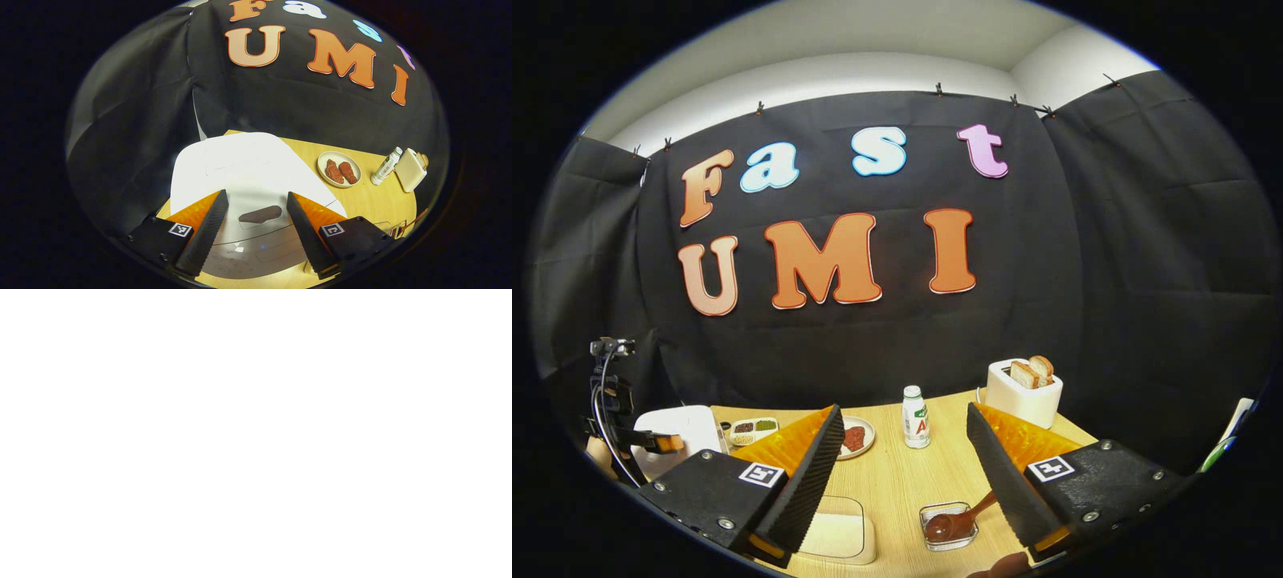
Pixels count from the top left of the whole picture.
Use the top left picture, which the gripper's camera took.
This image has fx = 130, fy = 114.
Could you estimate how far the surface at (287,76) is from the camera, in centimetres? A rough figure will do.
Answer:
50 centimetres
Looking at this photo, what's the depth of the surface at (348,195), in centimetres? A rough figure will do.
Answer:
33 centimetres
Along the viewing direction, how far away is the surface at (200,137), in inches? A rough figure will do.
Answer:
35 inches
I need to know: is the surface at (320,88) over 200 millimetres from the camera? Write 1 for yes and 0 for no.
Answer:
1
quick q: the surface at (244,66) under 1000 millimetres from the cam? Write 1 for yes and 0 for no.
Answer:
1
